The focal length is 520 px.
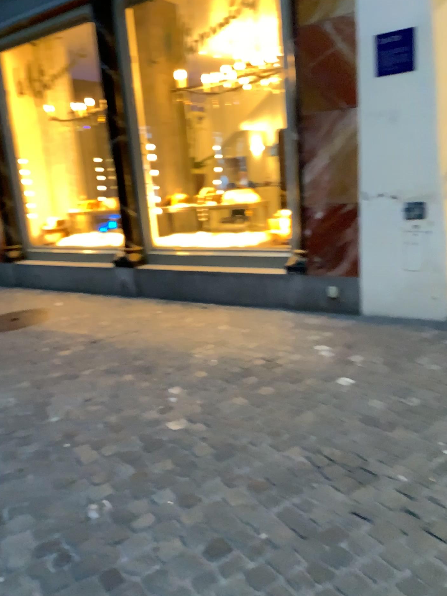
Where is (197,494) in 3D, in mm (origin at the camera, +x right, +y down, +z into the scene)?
(-105, 791, 2090)

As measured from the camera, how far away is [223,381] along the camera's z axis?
10.3 ft

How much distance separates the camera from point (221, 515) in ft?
6.38

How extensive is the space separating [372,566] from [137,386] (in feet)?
6.20

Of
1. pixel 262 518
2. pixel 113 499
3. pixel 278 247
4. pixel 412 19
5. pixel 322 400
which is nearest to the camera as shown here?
pixel 262 518

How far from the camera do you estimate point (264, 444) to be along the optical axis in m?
2.41

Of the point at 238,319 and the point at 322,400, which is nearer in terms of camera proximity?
the point at 322,400

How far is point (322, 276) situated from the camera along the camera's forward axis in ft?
14.0

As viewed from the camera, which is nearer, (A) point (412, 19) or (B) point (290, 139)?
(A) point (412, 19)

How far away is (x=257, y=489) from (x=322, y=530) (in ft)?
1.11

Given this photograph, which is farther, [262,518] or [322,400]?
[322,400]

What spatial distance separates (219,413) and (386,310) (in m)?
1.87

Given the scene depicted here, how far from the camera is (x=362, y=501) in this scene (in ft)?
6.36

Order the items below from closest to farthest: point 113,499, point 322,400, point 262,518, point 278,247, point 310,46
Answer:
1. point 262,518
2. point 113,499
3. point 322,400
4. point 310,46
5. point 278,247

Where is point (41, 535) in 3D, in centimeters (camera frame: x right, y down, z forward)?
(-69, 89, 196)

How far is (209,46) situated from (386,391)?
3.56 m

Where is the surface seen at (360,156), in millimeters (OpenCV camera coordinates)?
(1023, -1056, 3845)

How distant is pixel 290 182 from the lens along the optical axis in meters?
4.24

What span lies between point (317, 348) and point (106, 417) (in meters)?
1.49

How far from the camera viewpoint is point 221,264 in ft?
16.0

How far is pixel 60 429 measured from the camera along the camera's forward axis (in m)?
2.76

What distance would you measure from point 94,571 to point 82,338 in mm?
2657

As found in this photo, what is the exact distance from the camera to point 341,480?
2.08 metres
